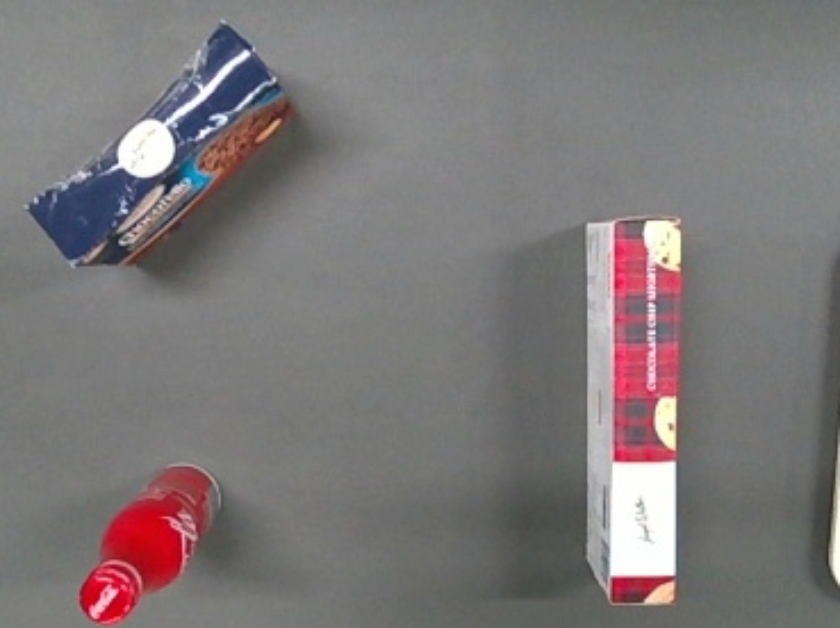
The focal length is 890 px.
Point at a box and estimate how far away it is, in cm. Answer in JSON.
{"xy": [633, 253], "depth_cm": 50.6}
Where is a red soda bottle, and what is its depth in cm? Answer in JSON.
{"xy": [151, 538], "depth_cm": 48.8}
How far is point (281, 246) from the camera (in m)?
0.600
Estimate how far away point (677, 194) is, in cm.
58.9
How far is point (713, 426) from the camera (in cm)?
61.0
